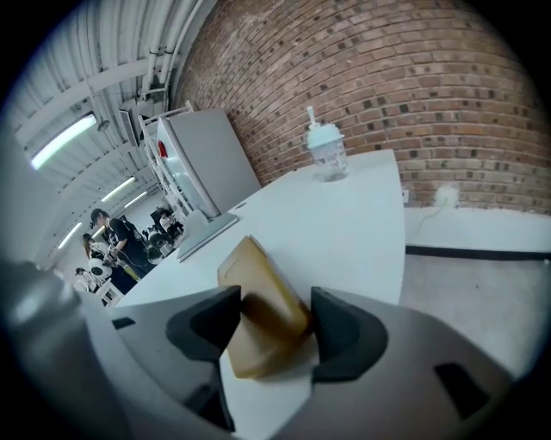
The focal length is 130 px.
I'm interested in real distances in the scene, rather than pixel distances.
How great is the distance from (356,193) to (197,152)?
1.062 m

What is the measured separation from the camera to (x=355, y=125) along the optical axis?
0.574 meters

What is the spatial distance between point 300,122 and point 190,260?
0.978 meters

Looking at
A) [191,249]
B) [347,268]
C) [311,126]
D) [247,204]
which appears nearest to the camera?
[347,268]

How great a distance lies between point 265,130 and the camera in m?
0.929

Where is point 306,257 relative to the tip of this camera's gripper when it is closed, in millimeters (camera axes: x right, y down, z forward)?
(49, -3, 72)

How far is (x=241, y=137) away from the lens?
3.663 feet

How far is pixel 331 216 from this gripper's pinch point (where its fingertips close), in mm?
177

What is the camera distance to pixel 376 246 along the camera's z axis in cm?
13.8

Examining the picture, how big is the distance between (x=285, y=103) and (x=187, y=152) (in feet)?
2.534

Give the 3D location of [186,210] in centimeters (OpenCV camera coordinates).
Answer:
(-154.8, -19.0, 196.7)

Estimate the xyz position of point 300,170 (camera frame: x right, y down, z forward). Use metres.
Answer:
(0.138, -0.309, 0.745)

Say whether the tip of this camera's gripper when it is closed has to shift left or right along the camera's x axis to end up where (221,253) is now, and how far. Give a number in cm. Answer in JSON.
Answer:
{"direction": "left", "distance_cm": 12.2}

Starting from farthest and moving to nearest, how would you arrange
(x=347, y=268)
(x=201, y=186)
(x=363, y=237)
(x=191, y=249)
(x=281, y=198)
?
(x=201, y=186) > (x=281, y=198) > (x=191, y=249) > (x=363, y=237) > (x=347, y=268)

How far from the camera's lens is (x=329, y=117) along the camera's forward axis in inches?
24.69

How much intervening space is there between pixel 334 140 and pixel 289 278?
0.343 m

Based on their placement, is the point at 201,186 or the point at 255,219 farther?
the point at 201,186

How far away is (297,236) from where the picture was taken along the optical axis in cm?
22.7

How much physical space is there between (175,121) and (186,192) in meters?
0.637

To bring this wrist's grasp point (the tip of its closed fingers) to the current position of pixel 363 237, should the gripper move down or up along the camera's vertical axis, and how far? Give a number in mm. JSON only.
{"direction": "up", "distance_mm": 32}

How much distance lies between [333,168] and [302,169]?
42.7cm

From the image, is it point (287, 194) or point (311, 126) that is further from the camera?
point (287, 194)

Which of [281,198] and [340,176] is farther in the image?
[281,198]

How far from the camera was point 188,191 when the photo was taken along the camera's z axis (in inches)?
39.46

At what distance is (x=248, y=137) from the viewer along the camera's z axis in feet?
3.522

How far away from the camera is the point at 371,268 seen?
120 millimetres

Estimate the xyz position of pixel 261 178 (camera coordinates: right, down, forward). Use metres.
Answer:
(-0.162, -0.454, 1.305)
